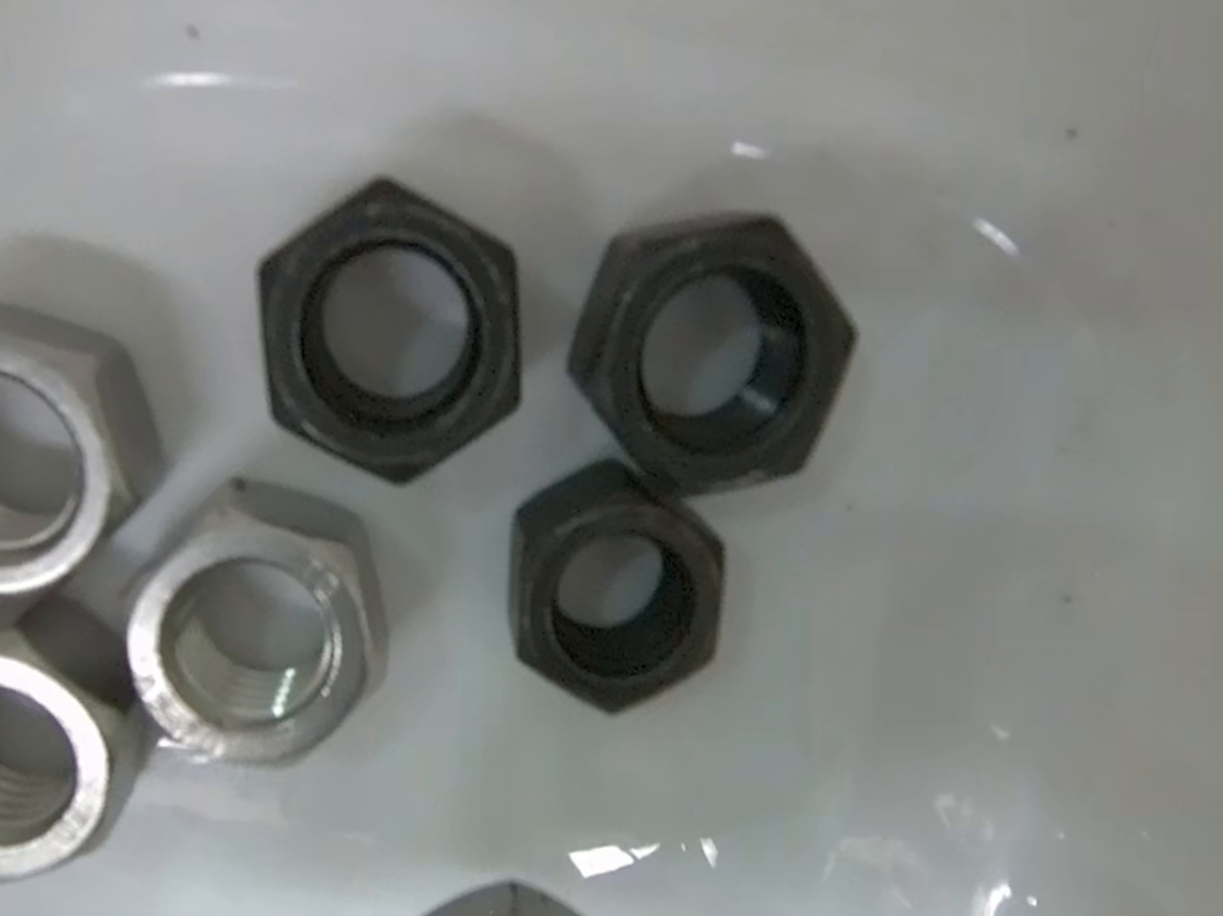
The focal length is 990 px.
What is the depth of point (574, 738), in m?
0.114
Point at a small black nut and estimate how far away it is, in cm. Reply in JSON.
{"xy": [618, 663], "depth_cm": 10.3}
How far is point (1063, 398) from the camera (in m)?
0.109
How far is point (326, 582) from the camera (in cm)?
10.0
